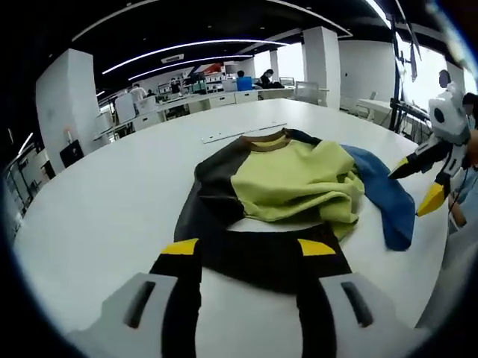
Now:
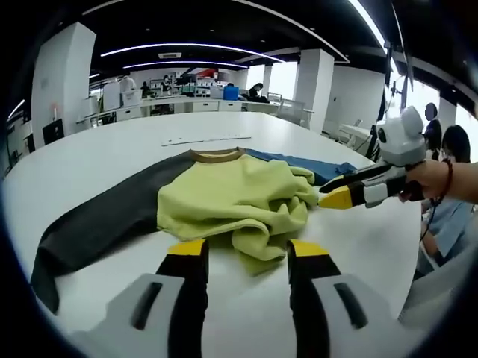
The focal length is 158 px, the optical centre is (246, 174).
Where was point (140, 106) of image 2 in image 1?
[157, 111]
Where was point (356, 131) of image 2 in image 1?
[374, 105]
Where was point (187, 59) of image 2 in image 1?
[190, 58]
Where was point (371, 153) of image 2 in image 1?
[393, 126]
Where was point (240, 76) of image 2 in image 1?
[248, 65]
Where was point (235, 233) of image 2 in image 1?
[322, 205]
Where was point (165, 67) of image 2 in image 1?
[170, 70]
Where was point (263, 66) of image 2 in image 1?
[267, 52]
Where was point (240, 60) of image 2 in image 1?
[243, 50]
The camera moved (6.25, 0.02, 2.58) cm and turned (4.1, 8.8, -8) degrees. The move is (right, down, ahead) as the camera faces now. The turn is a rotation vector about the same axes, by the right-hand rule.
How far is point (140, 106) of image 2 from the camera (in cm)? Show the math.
Same point in image 1: (157, 111)
Lens distortion: too large to triangulate
Depth ≈ 163.6 cm
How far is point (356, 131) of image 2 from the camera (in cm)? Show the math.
Same point in image 1: (374, 105)
Lens distortion: too large to triangulate
Depth ≈ 170.5 cm
